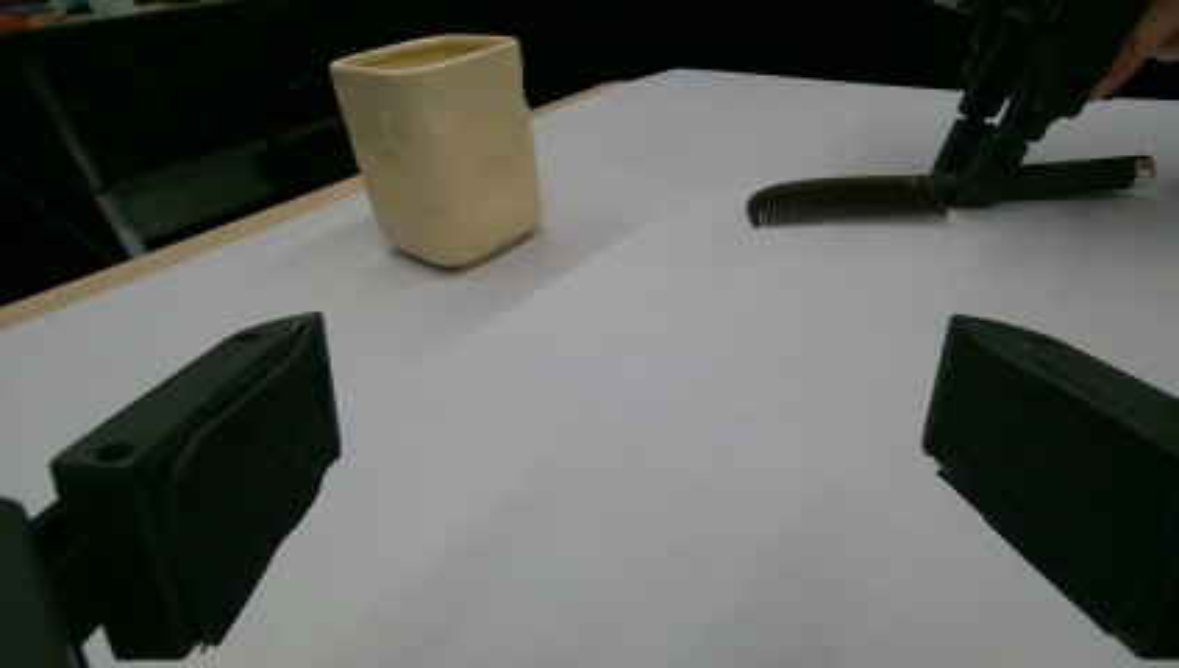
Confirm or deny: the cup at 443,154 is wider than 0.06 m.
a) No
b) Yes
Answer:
b
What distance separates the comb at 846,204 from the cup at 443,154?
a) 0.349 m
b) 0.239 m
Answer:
b
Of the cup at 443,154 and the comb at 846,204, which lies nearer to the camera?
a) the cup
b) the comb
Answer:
a
